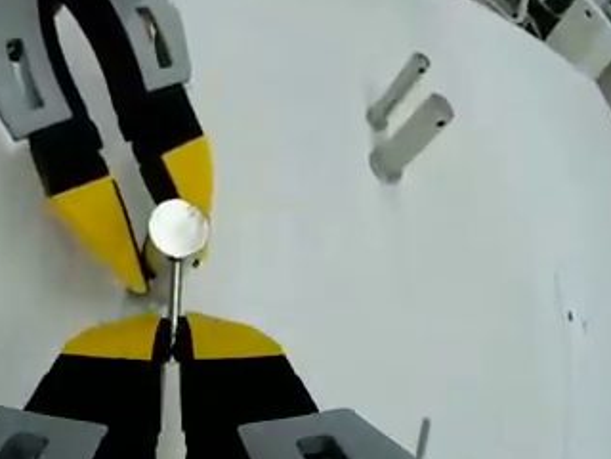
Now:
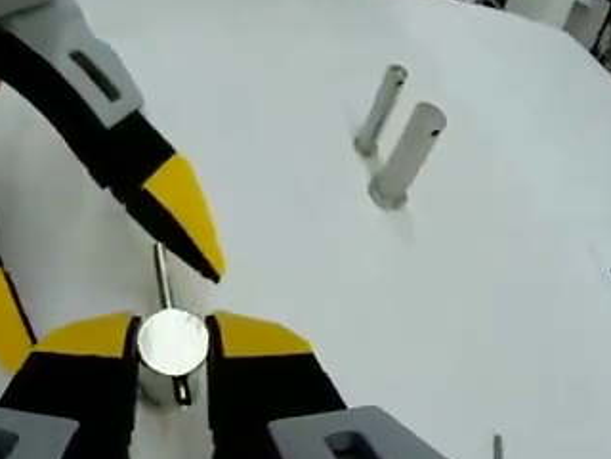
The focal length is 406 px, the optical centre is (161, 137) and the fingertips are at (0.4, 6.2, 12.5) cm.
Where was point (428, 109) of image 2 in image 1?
[439, 101]
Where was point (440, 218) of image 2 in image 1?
[426, 205]
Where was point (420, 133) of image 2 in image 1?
[427, 120]
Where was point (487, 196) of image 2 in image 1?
[473, 198]
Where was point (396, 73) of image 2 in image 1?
[419, 61]
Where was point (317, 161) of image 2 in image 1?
[328, 128]
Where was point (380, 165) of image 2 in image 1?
[385, 139]
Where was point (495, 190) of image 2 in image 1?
[482, 196]
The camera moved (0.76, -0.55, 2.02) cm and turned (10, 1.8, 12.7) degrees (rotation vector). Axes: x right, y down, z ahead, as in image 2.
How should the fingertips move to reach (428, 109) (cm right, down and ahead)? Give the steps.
Match in image 1: (439, 101)
Lens distortion: too large to triangulate
Depth by eye ≈ 17.5 cm
Right of the camera ≈ 13.6 cm
Down from the camera ≈ -1.4 cm
From the fingertips = (right, down, depth) - fingertips = (13.6, -1.4, 17.5) - (0.4, 6.2, 12.5) = (13.2, -7.6, 5.0) cm
Between the fingers? no
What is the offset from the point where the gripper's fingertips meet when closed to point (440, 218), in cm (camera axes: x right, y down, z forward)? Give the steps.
Match in image 1: (426, 205)
Lens distortion: too large to triangulate
Depth by eye ≈ 20.3 cm
Right of the camera ≈ 17.1 cm
Down from the camera ≈ 5.0 cm
From the fingertips = (right, down, depth) - fingertips = (17.1, 5.0, 20.3) - (0.4, 6.2, 12.5) = (16.7, -1.2, 7.8) cm
Between the fingers? no
